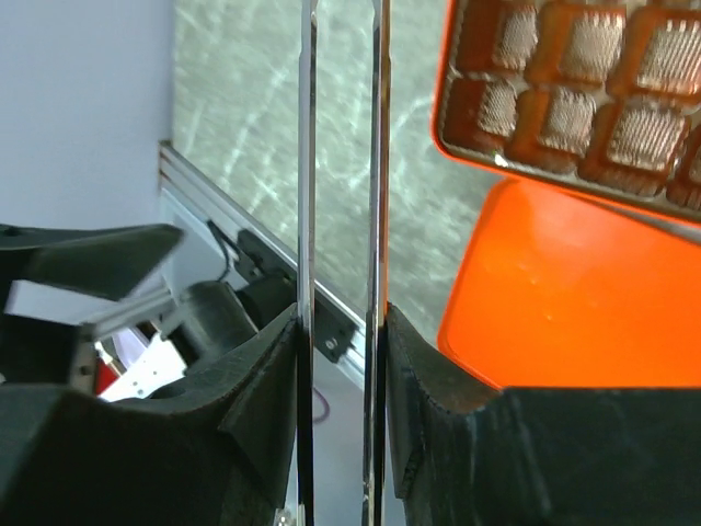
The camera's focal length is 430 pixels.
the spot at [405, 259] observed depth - 0.398 metres.
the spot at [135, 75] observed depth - 0.525 metres.
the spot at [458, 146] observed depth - 0.275 metres.
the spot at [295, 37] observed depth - 0.392 metres.
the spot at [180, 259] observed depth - 0.701 metres.
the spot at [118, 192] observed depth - 0.609 metres.
